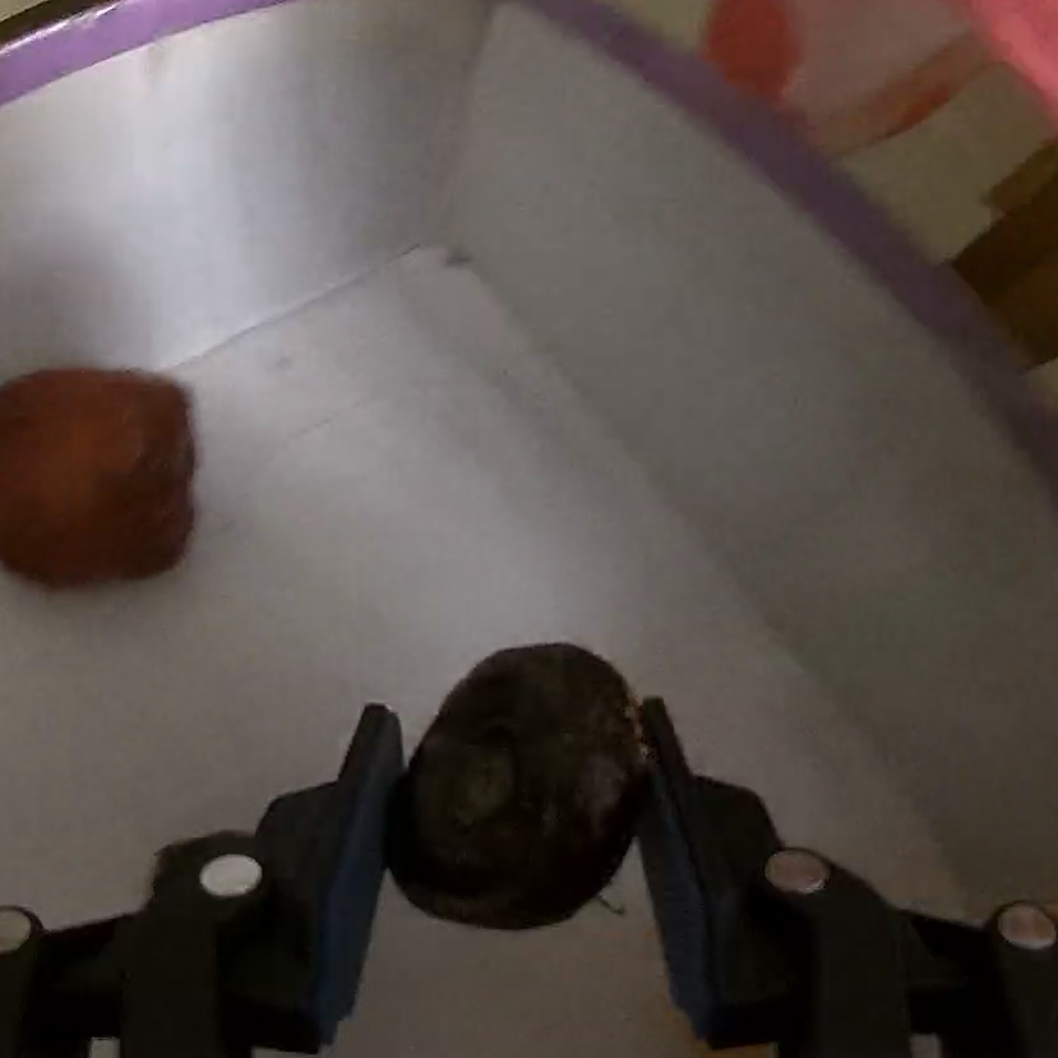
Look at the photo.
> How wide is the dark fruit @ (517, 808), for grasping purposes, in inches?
Probably around 1.2 inches.
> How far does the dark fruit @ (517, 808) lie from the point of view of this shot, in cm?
I'd estimate 9.7 centimeters.
